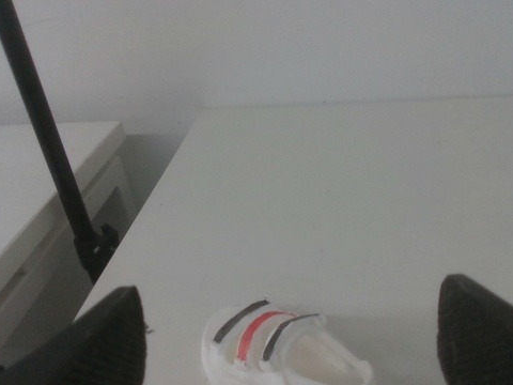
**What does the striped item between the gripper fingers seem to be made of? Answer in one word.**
Fabric

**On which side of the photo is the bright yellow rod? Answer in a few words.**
Left, but it's black

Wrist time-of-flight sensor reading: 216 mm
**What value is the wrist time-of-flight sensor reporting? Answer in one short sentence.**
The wrist time-of-flight sensor reports 216 mm.

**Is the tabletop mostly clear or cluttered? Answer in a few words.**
Mostly clear

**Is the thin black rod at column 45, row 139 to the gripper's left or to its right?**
left

